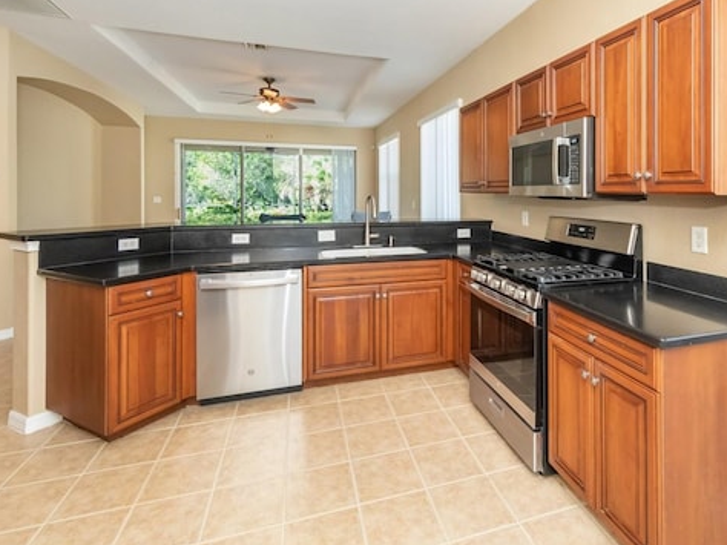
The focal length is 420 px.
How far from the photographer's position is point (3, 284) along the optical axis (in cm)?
385

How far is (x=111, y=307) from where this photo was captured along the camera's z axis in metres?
2.15

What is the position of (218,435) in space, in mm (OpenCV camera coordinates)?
(-805, 895, 2372)

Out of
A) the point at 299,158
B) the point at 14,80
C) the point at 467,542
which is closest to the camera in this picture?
the point at 467,542

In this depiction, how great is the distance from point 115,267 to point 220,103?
5.03 meters

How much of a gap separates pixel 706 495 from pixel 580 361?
526mm

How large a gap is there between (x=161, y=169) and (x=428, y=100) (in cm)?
465

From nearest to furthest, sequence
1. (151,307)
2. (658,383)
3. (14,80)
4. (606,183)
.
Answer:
1. (658,383)
2. (606,183)
3. (151,307)
4. (14,80)

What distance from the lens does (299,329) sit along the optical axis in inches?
110

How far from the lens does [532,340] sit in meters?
1.95

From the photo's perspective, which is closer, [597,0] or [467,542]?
[467,542]

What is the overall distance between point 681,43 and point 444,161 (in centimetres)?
318

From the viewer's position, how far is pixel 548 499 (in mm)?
1858

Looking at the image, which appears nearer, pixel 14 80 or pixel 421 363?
pixel 421 363

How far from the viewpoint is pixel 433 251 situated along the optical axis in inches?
130

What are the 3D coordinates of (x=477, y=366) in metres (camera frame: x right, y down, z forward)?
(0.69, 0.56, 2.58)

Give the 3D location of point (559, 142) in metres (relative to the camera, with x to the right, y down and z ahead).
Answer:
(0.99, -0.66, 2.11)

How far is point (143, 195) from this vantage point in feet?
20.7

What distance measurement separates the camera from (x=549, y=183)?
226 centimetres

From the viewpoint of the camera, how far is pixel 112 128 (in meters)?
5.96

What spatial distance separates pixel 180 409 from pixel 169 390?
188 millimetres

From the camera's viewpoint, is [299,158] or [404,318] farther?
[299,158]

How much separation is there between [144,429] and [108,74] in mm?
4180
